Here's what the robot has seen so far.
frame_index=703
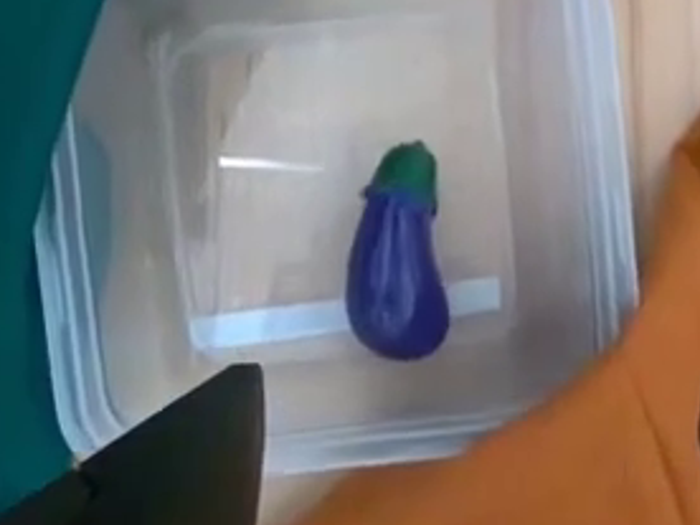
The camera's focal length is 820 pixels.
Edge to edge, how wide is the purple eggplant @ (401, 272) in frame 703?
Maybe 3.0 cm.
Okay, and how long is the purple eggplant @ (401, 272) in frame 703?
I'd put the purple eggplant @ (401, 272) in frame 703 at 6.9 cm.
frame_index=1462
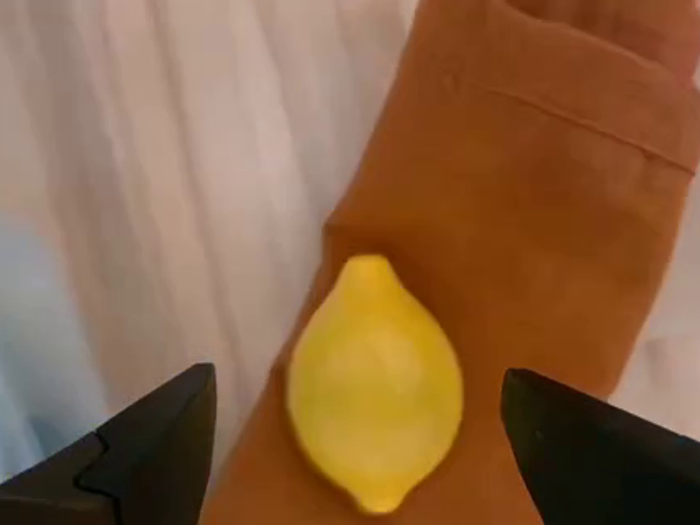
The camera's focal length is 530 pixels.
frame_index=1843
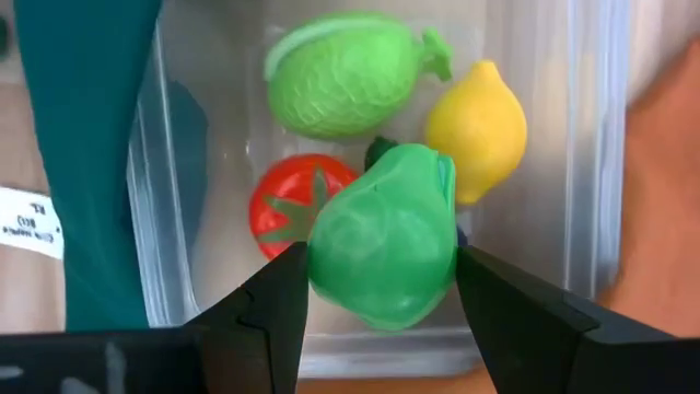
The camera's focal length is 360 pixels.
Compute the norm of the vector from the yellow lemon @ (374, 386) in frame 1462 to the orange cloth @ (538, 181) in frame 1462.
The distance is about 5.8 cm.
